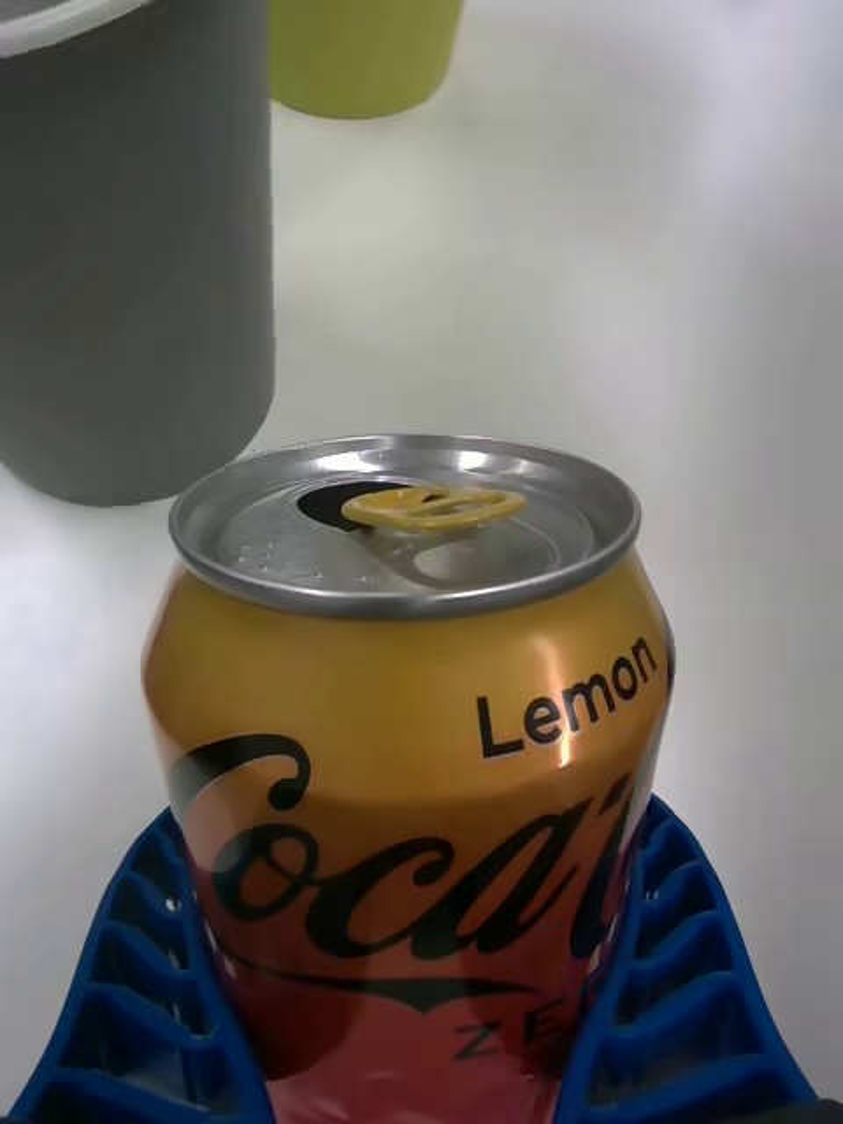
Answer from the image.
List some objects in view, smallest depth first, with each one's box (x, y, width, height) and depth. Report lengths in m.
1. gray plastic cup: [0, 0, 274, 506], 0.228 m
2. yellow-green cup: [270, 0, 194, 118], 0.435 m

